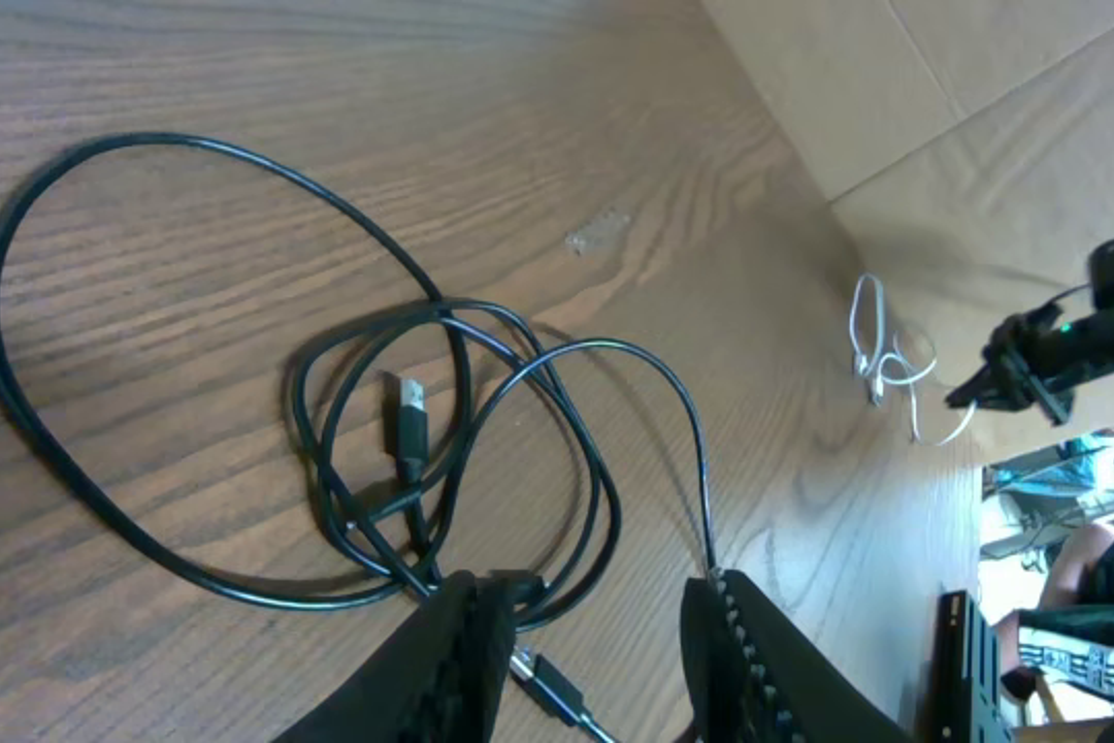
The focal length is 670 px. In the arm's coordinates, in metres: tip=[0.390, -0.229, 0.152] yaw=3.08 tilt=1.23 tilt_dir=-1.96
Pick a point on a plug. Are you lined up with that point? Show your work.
Plug: pixel (553, 682)
Going straight down, the gripper lands at: (214, 733)
Offset right in the image ≈ 0.116 m
Offset up in the image ≈ 0.031 m
Image right, in the arm's axes = (cos(yaw), sin(yaw)) = (cos(3.08), sin(3.08)) = (-0.998, 0.062)
Image up, in the arm's axes = (-sin(yaw), cos(yaw)) = (-0.062, -0.998)
Move = offset right · image right + offset up · image up = 0.116 · (-0.998, 0.062) + 0.031 · (-0.062, -0.998) = (-0.118, -0.024) m
Target = tip + move = (0.390, -0.229) + (-0.118, -0.024) = (0.272, -0.253) m
Length of the move = √((-0.118)² + (-0.024)²) = 0.120 m
Lined up (within 0.02 m)? 0.120 ≥ 0.02, so no
